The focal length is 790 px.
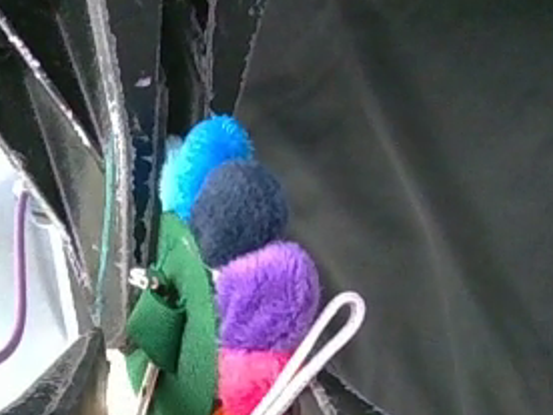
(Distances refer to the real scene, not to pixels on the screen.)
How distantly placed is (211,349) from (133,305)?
2.8 cm

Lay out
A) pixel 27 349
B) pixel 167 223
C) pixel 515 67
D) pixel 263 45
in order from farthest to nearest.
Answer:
1. pixel 27 349
2. pixel 263 45
3. pixel 515 67
4. pixel 167 223

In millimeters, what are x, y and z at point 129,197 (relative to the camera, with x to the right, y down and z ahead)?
(-27, -2, 144)

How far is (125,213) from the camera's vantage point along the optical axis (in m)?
0.145

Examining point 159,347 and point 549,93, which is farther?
point 549,93

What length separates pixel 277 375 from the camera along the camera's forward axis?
0.119 metres

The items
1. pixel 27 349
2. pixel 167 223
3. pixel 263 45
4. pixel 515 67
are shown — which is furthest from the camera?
pixel 27 349

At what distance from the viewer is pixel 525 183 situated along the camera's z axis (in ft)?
1.019

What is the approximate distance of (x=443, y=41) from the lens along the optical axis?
0.352m

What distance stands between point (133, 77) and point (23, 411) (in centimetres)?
6.4

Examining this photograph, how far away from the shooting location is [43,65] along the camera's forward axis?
15.8cm

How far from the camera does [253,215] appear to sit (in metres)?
0.122

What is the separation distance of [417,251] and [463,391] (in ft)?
0.200

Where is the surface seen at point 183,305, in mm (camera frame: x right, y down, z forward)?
(-16, 17, 134)

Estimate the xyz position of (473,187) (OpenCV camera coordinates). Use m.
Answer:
(0.079, -0.008, 0.325)

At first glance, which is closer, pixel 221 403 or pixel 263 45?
pixel 221 403

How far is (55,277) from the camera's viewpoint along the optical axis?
0.522 metres

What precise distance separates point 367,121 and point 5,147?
0.226 metres

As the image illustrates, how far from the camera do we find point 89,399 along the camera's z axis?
0.116 metres

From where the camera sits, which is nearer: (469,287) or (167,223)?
(167,223)

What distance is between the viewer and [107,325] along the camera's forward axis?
5.98 inches

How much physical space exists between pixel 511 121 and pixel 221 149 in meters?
0.216

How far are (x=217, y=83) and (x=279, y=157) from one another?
9.89 inches
